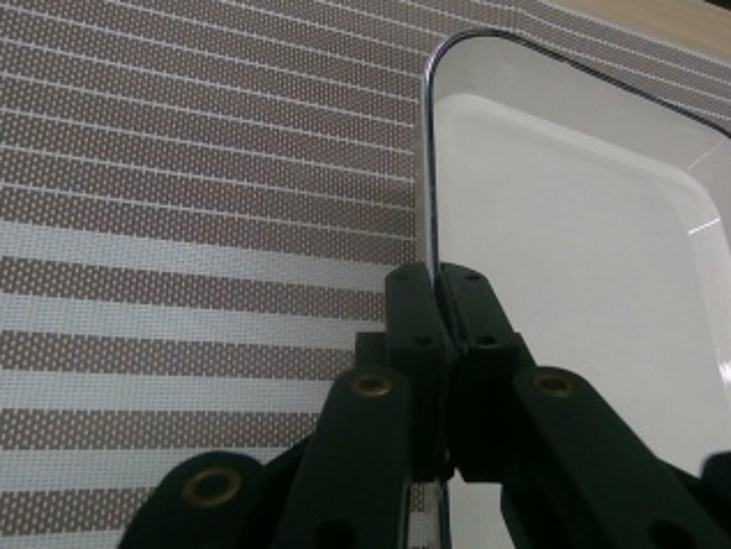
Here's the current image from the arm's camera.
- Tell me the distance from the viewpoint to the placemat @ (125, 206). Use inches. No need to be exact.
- Roughly 7 inches.
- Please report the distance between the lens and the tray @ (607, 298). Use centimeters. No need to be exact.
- Roughly 19 centimeters.
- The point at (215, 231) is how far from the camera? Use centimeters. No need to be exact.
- Roughly 18 centimeters.
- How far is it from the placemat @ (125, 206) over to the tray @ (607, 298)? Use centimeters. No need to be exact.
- Roughly 18 centimeters.
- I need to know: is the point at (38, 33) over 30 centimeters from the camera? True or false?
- False.
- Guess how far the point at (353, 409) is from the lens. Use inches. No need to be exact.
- Roughly 3 inches.
